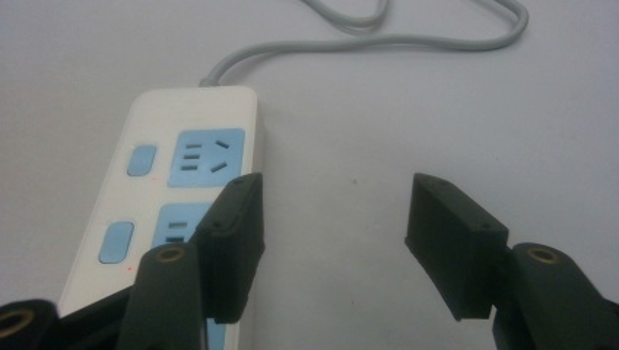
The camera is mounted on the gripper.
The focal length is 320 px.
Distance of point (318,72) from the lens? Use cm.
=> 22.8
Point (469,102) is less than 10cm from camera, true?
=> no
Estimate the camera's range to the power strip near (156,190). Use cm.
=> 14.5
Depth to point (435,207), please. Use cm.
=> 8.4
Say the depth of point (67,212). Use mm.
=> 172
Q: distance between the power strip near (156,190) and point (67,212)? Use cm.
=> 6.9
